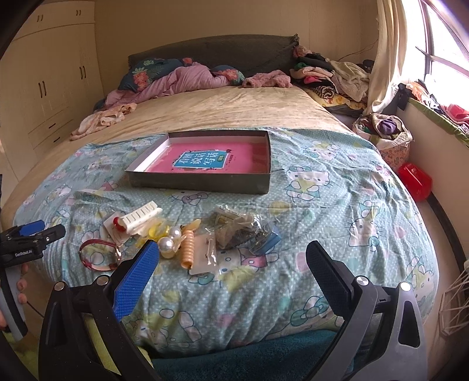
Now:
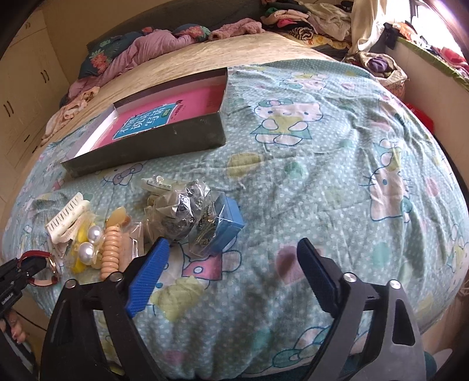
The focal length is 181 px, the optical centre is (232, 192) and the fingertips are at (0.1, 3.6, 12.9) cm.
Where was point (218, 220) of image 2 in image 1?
[271, 233]
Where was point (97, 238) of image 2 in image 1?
[177, 236]
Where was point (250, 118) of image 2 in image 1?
[283, 178]
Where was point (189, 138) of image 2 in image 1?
[246, 185]
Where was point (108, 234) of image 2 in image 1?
[187, 235]
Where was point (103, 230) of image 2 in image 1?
[180, 231]
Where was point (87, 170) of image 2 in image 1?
[151, 184]
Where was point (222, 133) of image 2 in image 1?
[268, 186]
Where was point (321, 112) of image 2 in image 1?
[329, 179]
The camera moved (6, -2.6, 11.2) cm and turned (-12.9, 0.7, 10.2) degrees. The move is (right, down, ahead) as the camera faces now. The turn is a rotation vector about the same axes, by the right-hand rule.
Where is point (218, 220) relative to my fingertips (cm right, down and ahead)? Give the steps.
Match in image 1: (271, 233)
Lens distortion: small
Corrected for the turn = (271, 233) rotated by (12.9, -0.7, -10.2) degrees = (271, 185)
Disparity in x = 271 - 218 = 53 px
Pixels from centre = 271 - 232 = 39 px
Depth = (focal length * move right - pixels from centre * move ahead) / disparity = (181 * 6 - 39 * 11.2) / 53 = (1086 - 436.8) / 53 = 649.2 / 53 = 12.2 cm
Right of the camera = (x - centre x) * depth / focal length = (218 - 232) * 12.2 / 181 = -0.9 cm
Down from the camera = (y - centre y) * depth / focal length = (220 - 192) * 12.2 / 181 = 1.9 cm
From the fingertips = (right, down, depth) - fingertips = (-0.9, 1.9, 12.2) - (0.1, 3.6, 12.9) = (-1.0, -1.7, -0.7) cm
Between the fingers? maybe
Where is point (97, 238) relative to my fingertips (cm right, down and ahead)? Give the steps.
Match in image 1: (177, 236)
Lens distortion: too large to triangulate
Depth ~ 13.4 cm
Right of the camera ~ -13.0 cm
Down from the camera ~ 4.4 cm
From the fingertips = (right, down, depth) - fingertips = (-13.0, 4.4, 13.4) - (0.1, 3.6, 12.9) = (-13.1, 0.8, 0.5) cm
Between the fingers? no
